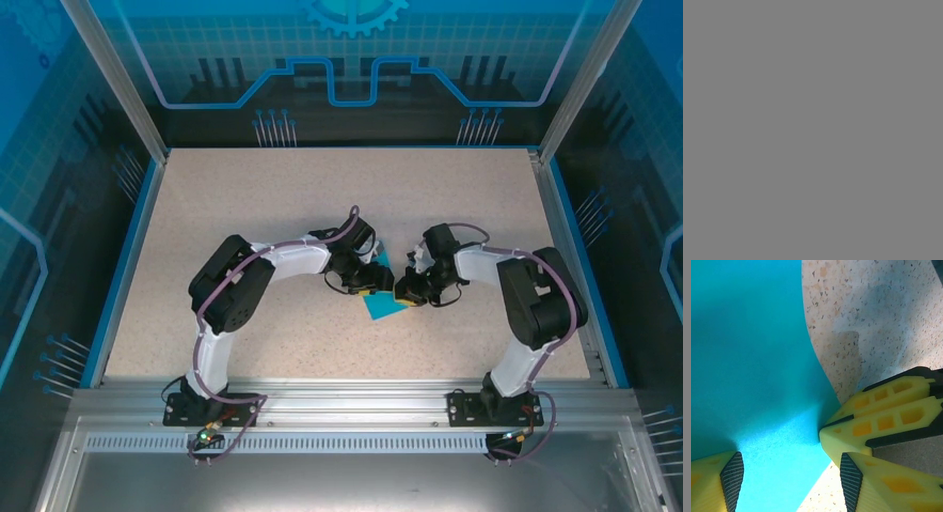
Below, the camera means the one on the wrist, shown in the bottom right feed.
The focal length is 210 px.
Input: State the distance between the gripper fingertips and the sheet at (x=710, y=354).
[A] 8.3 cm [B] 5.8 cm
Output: B
